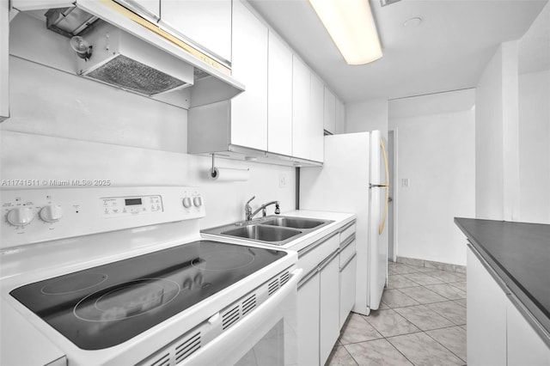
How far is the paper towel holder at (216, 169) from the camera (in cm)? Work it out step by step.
Edge pixels: (211, 154), (249, 170)
Physical span ≈ 25.2 cm
Span in the image = √((249 - 211)² + (170 - 154)²) = 41 px
Focal length ≈ 240 px
Depth = focal length · physical span / span in the image = 240 · 25.2 / 41 = 147.5 cm
